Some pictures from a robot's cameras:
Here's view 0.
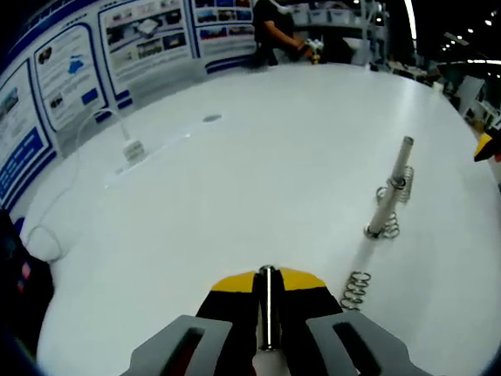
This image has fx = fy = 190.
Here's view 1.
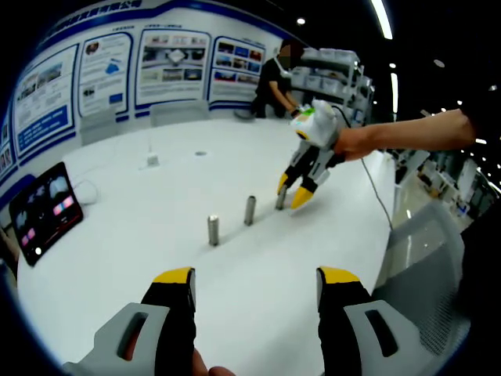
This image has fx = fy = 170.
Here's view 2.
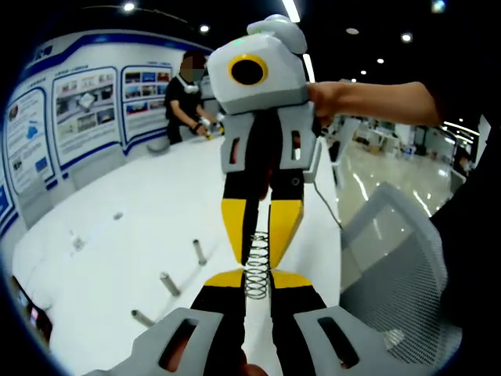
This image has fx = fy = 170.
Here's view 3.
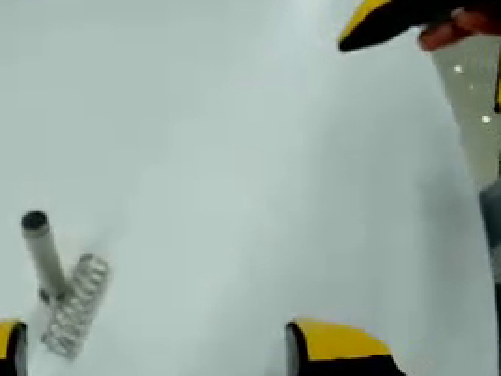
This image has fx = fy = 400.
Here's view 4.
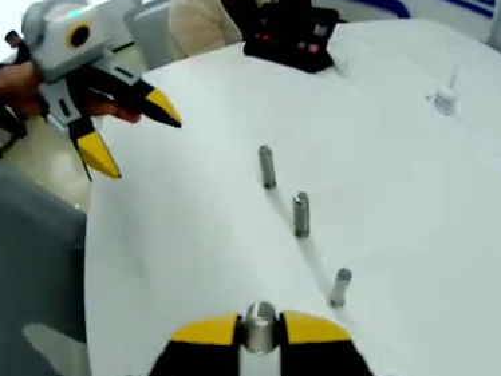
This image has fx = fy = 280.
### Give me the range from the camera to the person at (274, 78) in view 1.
48.0 inches

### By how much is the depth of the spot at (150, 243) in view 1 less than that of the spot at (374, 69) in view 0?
27.1 inches

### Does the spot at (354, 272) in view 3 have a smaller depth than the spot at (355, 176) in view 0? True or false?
false

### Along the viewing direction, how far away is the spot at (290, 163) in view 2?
4.3 inches

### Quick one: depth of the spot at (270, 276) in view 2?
3.7 inches

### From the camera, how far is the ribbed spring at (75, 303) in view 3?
6.7 inches

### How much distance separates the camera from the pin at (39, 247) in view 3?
5.4 inches

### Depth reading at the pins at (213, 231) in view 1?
8.9 inches

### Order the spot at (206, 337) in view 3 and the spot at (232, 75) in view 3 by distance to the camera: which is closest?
the spot at (206, 337) in view 3

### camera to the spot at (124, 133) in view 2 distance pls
62.2 inches

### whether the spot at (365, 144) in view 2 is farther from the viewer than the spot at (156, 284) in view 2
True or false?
true

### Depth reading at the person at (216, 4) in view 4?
28.4 inches

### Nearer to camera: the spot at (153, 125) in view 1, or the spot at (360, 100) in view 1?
the spot at (153, 125) in view 1

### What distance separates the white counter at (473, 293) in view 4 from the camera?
7.7 inches

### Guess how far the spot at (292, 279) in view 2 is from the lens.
3.4 inches

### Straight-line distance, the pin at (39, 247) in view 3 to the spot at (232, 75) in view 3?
10.1 inches

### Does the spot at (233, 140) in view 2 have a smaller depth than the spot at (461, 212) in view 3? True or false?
true

